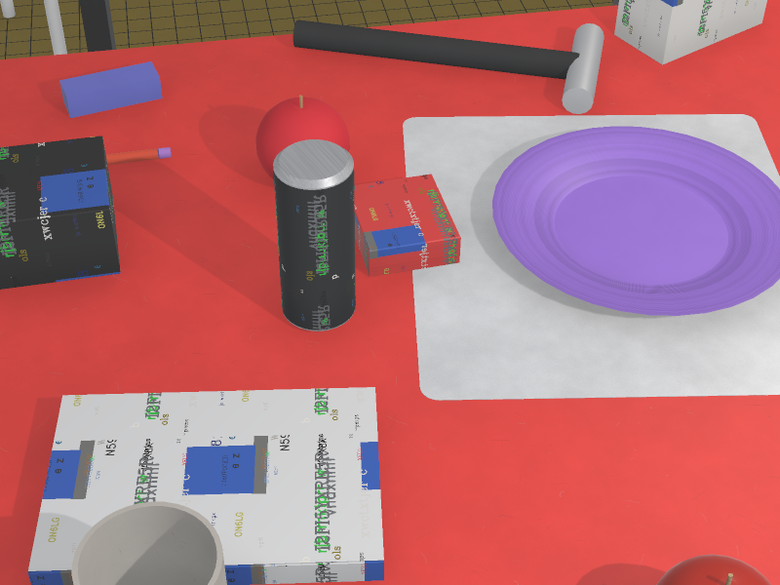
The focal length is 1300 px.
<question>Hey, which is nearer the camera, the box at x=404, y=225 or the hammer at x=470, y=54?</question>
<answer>the box</answer>
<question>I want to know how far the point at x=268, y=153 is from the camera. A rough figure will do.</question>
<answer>1006 millimeters</answer>
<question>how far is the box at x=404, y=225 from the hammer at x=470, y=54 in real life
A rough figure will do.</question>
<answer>260 millimeters</answer>
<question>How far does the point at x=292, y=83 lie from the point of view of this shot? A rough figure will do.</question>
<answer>1159 millimeters</answer>
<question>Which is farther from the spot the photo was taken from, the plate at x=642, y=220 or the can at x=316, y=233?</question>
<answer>the plate</answer>
